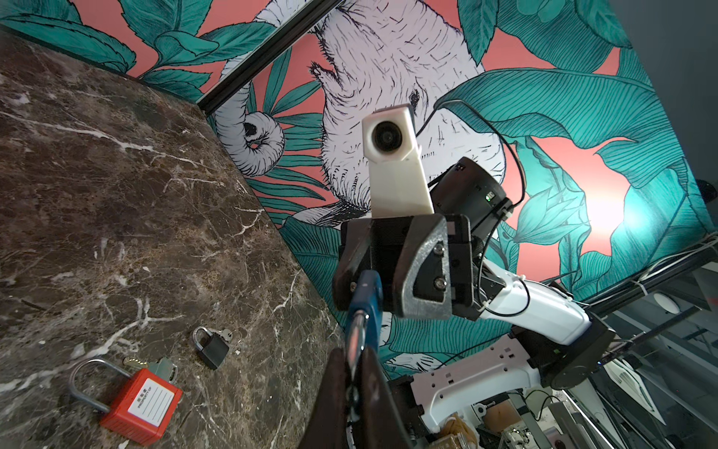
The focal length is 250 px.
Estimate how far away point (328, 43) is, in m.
0.669
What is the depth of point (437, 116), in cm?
66.0
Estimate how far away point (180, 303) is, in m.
0.321
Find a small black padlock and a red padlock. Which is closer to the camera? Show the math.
Small black padlock: pixel (213, 353), depth: about 31.2 cm
Red padlock: pixel (140, 410), depth: about 21.6 cm
Compare the depths: 21.6 < 31.2
Closer: red padlock
